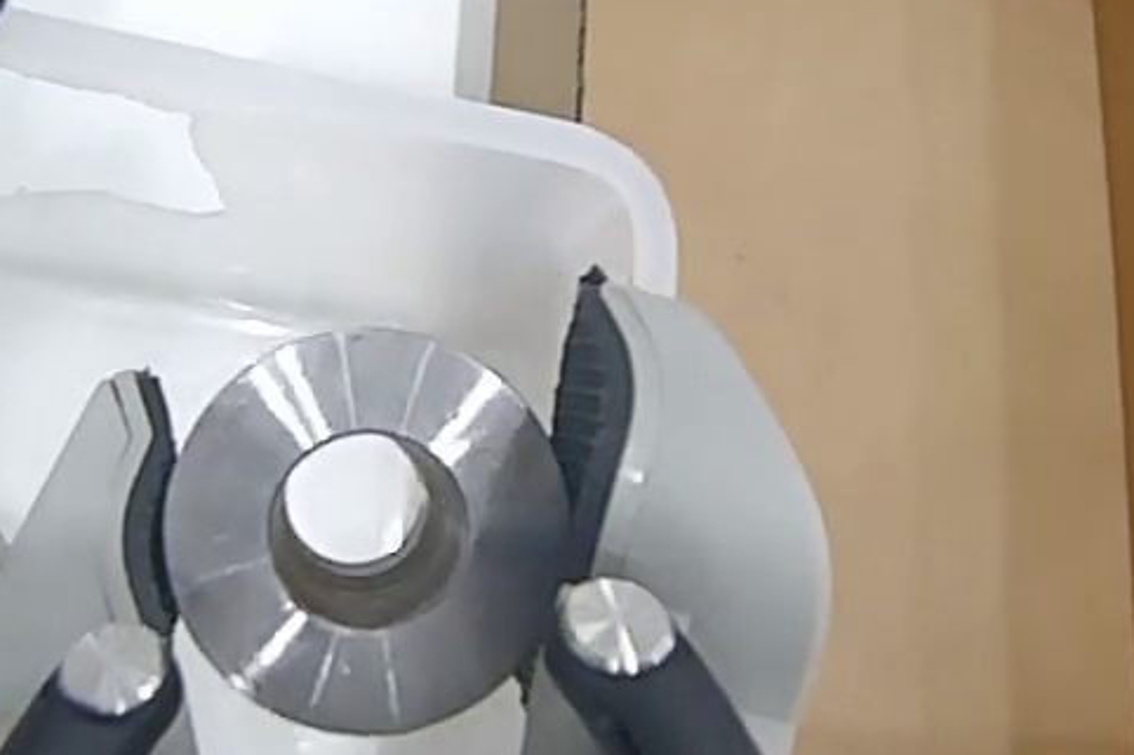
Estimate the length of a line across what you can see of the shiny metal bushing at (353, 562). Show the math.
Actual size ≈ 4.0 cm
Edge pixels: (297, 722), (433, 341)
Apparent size = sqrt((433 - 297)^2 + (722 - 341)^2) = 405 px
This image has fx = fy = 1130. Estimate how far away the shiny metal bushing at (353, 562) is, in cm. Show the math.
Depth = focal length * actual size / apparent size = 1130 * 4.0 / 405 = 11.2 cm
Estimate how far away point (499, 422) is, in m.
0.12
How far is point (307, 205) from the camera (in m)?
0.22
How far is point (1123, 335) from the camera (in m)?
0.33
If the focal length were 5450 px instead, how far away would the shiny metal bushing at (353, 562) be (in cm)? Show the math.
Depth = focal length * actual size / apparent size = 5450 * 4.0 / 405 = 53.8 cm
